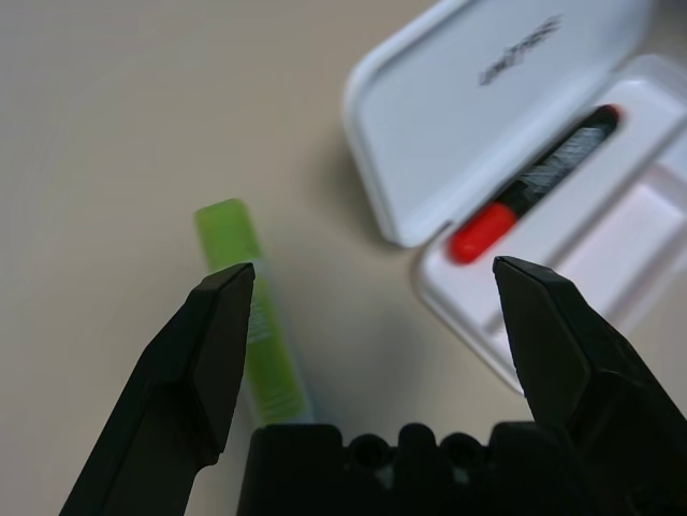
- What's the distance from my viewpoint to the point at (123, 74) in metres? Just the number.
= 0.229
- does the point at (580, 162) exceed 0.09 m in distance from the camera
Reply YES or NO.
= YES
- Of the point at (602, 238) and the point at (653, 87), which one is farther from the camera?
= point at (653, 87)
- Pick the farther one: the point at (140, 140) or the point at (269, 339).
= point at (140, 140)
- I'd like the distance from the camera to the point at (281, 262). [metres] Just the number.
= 0.198
